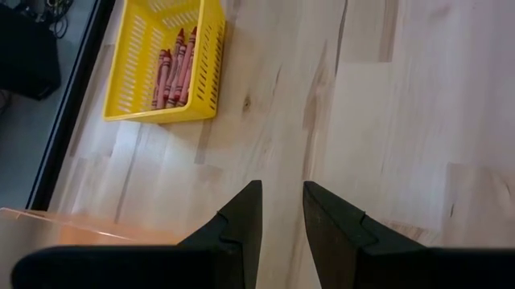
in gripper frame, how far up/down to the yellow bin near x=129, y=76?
3.1 cm up.
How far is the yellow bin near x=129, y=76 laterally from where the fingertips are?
15.6 cm to the left.
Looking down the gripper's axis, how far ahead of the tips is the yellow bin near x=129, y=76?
20.0 cm.
